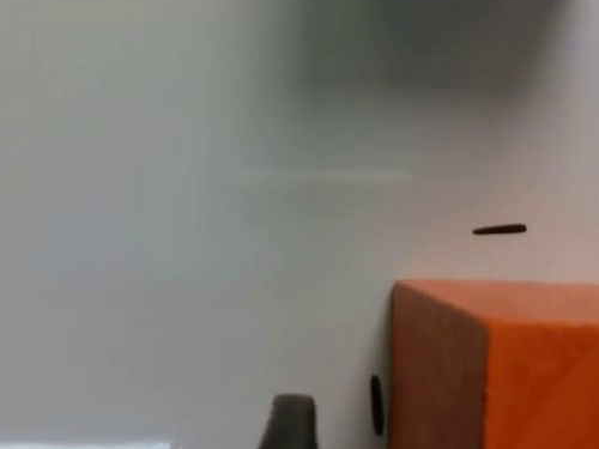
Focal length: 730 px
Measure the orange cube at pixel [542, 400] to point [55, 14], straight line. Use cm.
Answer: Approximately 10.9 cm
Could you estimate how far the orange cube at pixel [542, 400] is from the camera? Use cm.
Answer: Approximately 8.8 cm
dist point [223, 30] to point [451, 30]? Use cm.
Answer: Approximately 4.5 cm
What depth does the camera see point [248, 92] at? Use cm.
Answer: Approximately 14.3 cm
Estimate the camera's range to point [88, 219]. Use cm.
Answer: Approximately 14.0 cm
